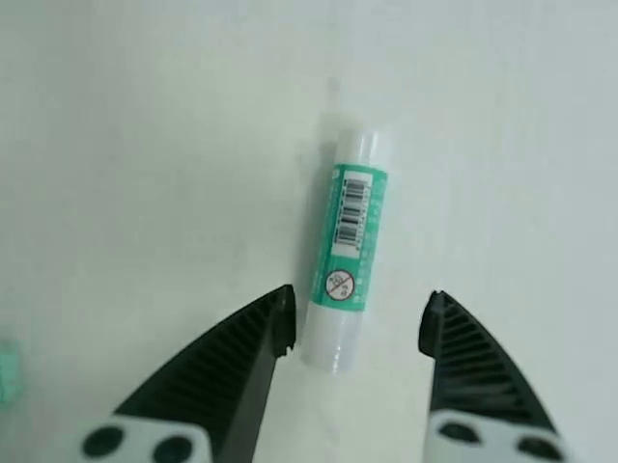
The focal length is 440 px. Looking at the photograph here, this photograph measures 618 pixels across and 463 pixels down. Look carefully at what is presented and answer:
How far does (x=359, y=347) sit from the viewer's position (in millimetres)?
205

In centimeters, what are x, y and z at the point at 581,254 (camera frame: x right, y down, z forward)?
(13.2, 1.4, 20.8)

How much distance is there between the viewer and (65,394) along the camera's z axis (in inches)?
7.85

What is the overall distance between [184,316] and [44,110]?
109mm

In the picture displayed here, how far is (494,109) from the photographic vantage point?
8.01 inches

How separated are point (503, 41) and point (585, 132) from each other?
57 millimetres

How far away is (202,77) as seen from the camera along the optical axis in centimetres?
19.3

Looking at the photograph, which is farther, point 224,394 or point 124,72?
point 124,72

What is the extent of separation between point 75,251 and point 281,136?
0.344ft

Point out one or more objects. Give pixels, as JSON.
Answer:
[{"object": "green-labelled white glue stick", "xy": [350, 232]}, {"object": "small round sign", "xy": [340, 285]}]

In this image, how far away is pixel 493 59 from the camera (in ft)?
0.665

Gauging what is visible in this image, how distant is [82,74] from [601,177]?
240 mm

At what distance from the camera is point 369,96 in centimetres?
19.9

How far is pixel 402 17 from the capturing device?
7.88 inches

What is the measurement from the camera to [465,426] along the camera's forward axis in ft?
0.254

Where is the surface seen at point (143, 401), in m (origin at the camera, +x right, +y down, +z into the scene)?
(-0.032, 0.035, 0.088)

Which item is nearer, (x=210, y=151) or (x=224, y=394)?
(x=224, y=394)
